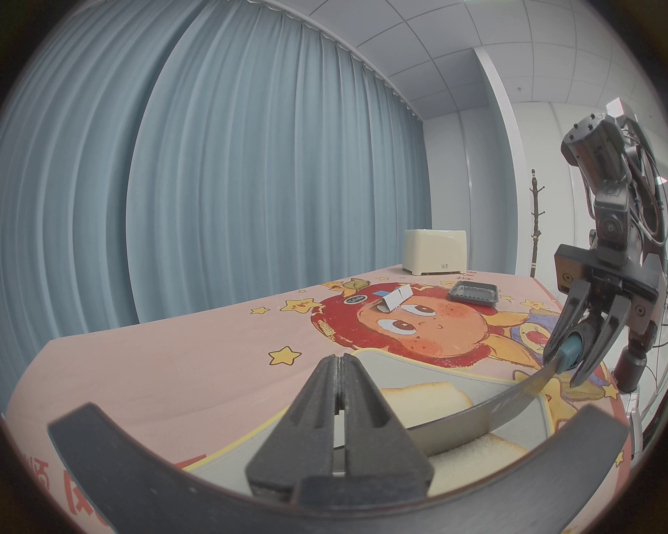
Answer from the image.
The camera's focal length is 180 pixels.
Depth of the spot at pixel <300, 216> from the viewer? Measure in centimetres. Just the number. 101.3
What distance is there between the spot at pixel <277, 406> and the spot at pixel <182, 244>? Measure in centimetres. Just the number. 77.9
Camera-to-spot at pixel <354, 171> range? Measure in centimetres. Just the number. 130.1
Distance of the spot at pixel <300, 216> relative to the spot at pixel <437, 351>? Measure in centimetres. Just the number. 96.4
What distance is there between the spot at pixel <354, 171> and the spot at pixel <467, 311>? Measure in centimetres. Just the number. 131.0
Determine whether the spot at pixel <437, 351> or the spot at pixel <277, 406> is closer to the camera. spot at pixel <277, 406>
